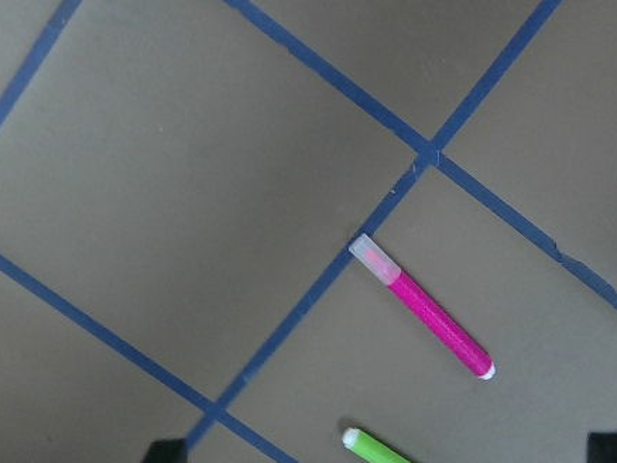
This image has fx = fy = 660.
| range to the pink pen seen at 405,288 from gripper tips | 28.2 cm. |
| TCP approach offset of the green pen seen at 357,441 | 29.2 cm. |
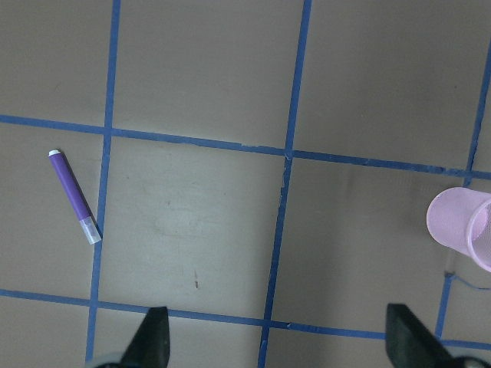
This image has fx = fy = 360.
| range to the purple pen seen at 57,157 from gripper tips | 41.1 cm. |
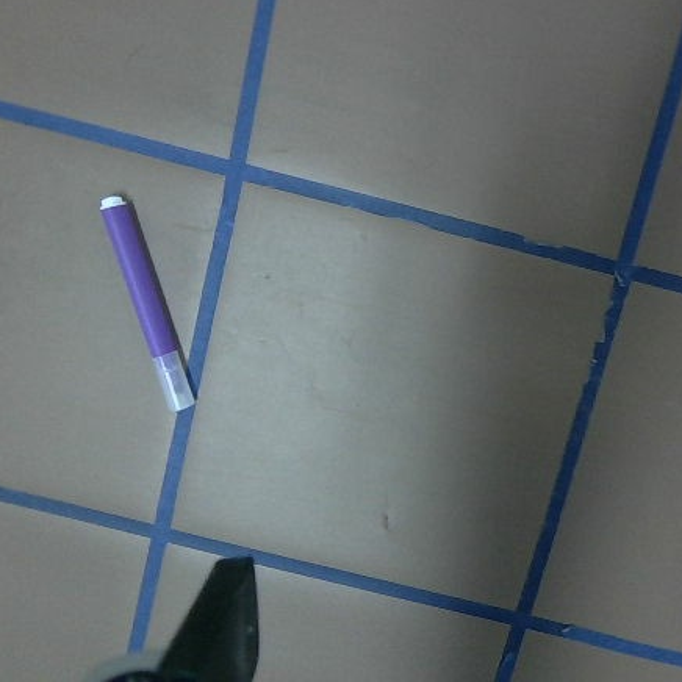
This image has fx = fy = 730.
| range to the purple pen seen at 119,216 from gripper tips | 34.5 cm. |
